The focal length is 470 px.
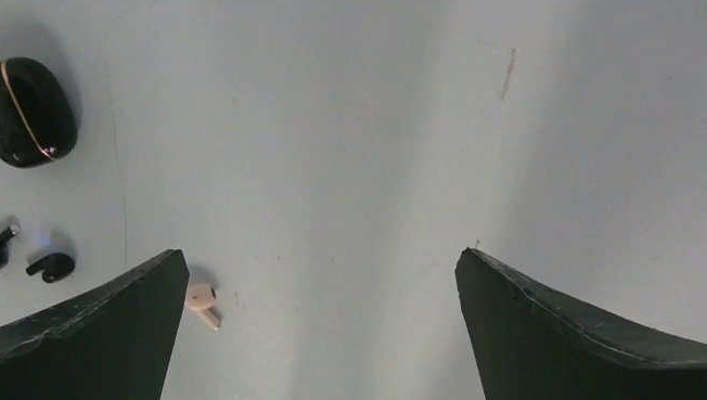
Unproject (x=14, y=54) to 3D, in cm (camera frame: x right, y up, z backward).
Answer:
(-17.7, 7.6, -23.1)

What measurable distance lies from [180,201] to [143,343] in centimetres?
15.5

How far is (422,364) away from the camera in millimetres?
287

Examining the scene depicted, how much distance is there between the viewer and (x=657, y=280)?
0.273m

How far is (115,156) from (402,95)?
15.8cm

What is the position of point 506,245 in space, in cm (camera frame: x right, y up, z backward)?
(8.5, -2.5, -26.6)

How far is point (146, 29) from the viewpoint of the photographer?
229 mm

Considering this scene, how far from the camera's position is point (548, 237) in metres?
0.265

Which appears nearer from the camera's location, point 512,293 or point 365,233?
point 512,293

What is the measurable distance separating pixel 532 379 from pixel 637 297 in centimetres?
21.7

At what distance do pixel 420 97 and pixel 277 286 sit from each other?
13.3cm

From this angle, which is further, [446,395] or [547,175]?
[446,395]

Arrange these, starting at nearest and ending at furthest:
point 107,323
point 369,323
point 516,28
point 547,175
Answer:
point 107,323 → point 516,28 → point 547,175 → point 369,323

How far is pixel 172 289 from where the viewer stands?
133 millimetres

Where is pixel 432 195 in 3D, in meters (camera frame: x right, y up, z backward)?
(0.042, 0.002, -0.256)

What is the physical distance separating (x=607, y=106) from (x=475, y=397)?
18.5 cm

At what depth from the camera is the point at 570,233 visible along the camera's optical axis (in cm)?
26.4

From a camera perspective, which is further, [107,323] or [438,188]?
[438,188]

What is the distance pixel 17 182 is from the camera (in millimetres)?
250

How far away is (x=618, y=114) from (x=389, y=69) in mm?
119

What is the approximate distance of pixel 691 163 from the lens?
25.4 cm

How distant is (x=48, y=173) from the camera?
0.816 ft

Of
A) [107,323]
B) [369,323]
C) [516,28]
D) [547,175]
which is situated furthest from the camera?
[369,323]
